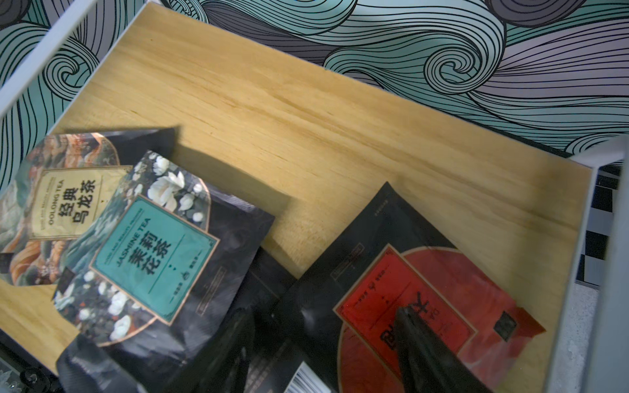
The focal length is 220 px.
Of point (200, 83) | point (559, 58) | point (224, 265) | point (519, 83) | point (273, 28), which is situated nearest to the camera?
point (224, 265)

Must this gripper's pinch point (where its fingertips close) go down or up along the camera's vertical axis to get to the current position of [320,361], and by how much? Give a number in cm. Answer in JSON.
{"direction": "down", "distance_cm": 1.8}

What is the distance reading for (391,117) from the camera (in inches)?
4.84

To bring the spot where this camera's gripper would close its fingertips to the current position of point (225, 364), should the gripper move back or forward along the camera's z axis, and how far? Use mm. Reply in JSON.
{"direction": "back", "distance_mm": 20}

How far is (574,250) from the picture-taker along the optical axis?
0.103 metres

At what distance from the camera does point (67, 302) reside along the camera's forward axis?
0.331 feet

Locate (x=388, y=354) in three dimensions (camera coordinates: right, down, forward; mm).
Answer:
(30, 67, 98)

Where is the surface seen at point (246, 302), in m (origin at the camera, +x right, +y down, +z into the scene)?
(-0.034, 0.047, 0.103)

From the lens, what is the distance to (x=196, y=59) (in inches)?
5.49

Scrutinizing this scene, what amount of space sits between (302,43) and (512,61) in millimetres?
395

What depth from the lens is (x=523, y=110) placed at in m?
0.432

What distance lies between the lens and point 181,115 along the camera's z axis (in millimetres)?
132

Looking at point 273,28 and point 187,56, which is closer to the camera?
point 187,56

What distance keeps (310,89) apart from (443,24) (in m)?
0.364

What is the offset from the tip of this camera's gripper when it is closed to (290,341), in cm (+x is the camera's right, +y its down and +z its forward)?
(-1.4, 1.1, 0.4)

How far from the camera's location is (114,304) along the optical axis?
101 mm

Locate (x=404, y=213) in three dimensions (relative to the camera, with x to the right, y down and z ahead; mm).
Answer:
(43, 9, 111)

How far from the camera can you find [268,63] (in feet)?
0.443

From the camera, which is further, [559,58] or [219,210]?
[559,58]

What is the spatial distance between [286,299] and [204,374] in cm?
4.2

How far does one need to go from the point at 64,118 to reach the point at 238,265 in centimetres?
14.7

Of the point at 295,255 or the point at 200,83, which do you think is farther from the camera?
the point at 200,83

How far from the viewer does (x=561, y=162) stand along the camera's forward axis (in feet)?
0.365

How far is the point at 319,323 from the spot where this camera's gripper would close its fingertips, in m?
0.007

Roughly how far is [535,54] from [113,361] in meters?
0.562

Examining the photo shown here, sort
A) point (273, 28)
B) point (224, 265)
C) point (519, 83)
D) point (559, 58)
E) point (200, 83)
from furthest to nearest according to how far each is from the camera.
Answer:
point (273, 28)
point (519, 83)
point (559, 58)
point (200, 83)
point (224, 265)

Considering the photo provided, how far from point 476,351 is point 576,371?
49.9 cm
